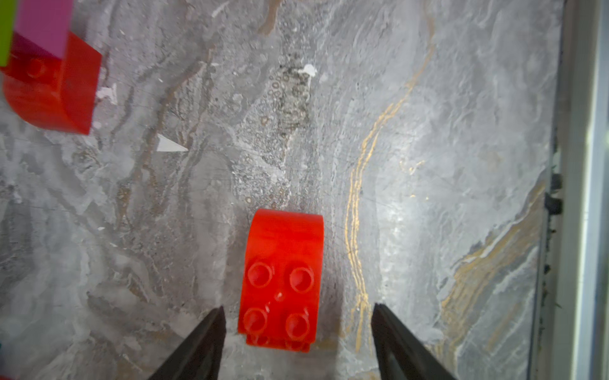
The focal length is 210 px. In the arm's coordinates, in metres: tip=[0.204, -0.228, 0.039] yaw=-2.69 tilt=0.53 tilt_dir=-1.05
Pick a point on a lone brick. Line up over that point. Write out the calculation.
Lone brick: pixel (283, 279)
Spot straight below the gripper: (299, 315)
Error right in the picture: about -0.006 m
Error up in the picture: about 0.017 m
Picture right, in the arm's axes = (cos(yaw), sin(yaw)) = (cos(-2.69), sin(-2.69)) = (-0.900, -0.436)
Picture up, in the arm's axes = (-sin(yaw), cos(yaw)) = (0.436, -0.900)
Move = error right * picture right + error up * picture up = -0.006 * (-0.900, -0.436) + 0.017 * (0.436, -0.900) = (0.013, -0.013) m
New position = tip + move = (0.204, -0.228) + (0.013, -0.013) = (0.217, -0.241) m
Length of the move = sqrt(0.013^2 + (-0.013)^2) = 0.018 m
Already lined up (within 0.02 m)? 0.018 < 0.02, so yes
